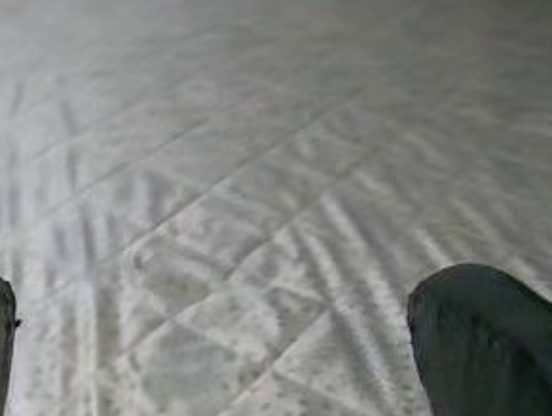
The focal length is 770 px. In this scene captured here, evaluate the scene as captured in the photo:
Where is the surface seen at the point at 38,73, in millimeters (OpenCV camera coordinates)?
(-314, -179, 1008)

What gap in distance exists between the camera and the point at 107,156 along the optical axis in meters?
0.84

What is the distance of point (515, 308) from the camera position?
3.52 inches

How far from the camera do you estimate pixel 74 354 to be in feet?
1.92

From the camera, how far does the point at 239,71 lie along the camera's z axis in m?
1.07

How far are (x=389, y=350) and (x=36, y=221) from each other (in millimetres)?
347

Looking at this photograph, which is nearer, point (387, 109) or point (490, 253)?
point (490, 253)

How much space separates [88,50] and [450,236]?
23.10 inches

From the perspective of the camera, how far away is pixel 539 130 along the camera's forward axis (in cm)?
100.8

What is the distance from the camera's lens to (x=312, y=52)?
115.6 centimetres

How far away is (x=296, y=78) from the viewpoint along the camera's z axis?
1.07 meters

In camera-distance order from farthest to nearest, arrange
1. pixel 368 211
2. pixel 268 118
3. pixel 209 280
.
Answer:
pixel 268 118 > pixel 368 211 > pixel 209 280

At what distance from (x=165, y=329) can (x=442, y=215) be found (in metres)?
0.33

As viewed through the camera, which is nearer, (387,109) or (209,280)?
(209,280)

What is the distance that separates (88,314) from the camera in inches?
24.65

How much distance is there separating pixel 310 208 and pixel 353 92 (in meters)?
0.30

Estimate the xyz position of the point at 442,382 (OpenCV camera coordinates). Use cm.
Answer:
(2.1, 2.2, 10.2)

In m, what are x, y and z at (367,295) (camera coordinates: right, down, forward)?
(0.077, 0.076, 0.692)

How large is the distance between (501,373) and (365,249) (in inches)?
26.25

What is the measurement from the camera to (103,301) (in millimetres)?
642

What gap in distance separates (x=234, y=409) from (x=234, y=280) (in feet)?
0.49

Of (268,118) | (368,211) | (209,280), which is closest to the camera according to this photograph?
(209,280)

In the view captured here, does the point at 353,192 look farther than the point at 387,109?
No
